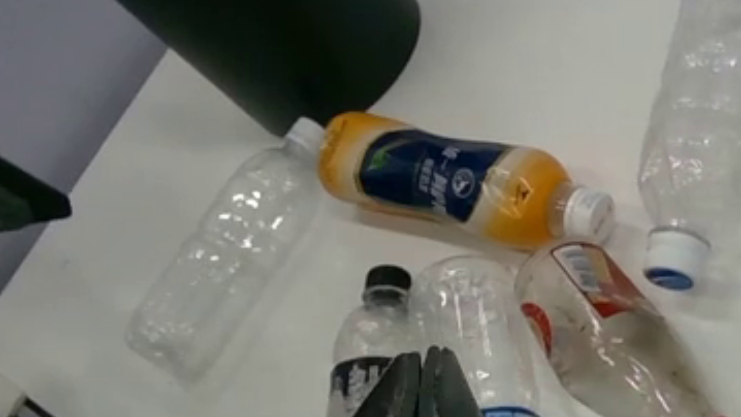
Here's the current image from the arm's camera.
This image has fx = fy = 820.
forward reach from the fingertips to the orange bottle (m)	0.251
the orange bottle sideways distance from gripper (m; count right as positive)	0.035
